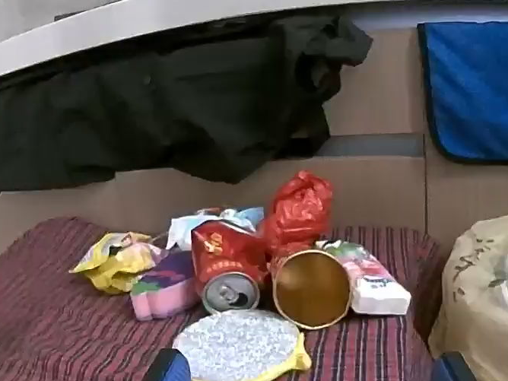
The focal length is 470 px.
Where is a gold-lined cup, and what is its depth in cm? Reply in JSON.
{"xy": [310, 287], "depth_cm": 39.6}
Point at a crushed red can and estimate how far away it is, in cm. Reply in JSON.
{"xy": [228, 269], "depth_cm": 40.8}
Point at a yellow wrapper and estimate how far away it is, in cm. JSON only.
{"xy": [112, 261], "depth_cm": 48.3}
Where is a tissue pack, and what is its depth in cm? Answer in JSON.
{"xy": [378, 287], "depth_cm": 40.9}
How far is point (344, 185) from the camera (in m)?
0.586
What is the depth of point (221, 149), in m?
0.525
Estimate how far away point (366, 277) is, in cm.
42.3
